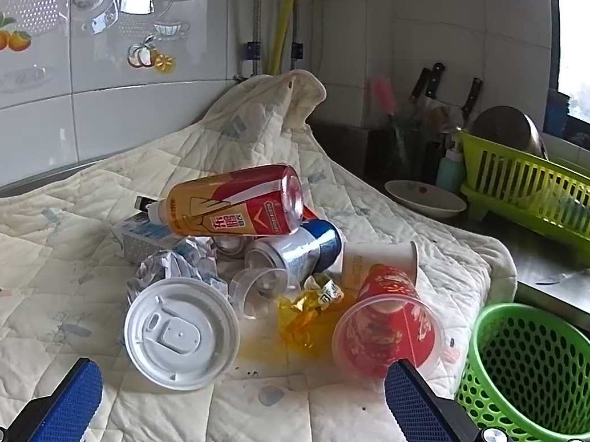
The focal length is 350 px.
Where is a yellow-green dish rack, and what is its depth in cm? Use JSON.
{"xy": [540, 194], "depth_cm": 51.4}
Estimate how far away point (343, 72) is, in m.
0.78
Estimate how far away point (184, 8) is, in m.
0.50
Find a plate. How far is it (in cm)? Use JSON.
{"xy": [439, 197], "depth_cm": 69.9}
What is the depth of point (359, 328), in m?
0.27
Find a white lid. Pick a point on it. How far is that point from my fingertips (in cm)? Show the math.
Where the fingertips would meet: pixel (243, 354), depth ≈ 13.1 cm
White lid: pixel (182, 333), depth ≈ 29.5 cm
Forward = object depth - fingertip depth = 29.5 - 13.1 = 16.4 cm
Right of the fingertips ≈ -5.2 cm
Down from the fingertips ≈ 2.5 cm
Total distance = √(forward² + right² + down²) = √(16.4² + (-5.2)² + 2.5²) = 17.4 cm
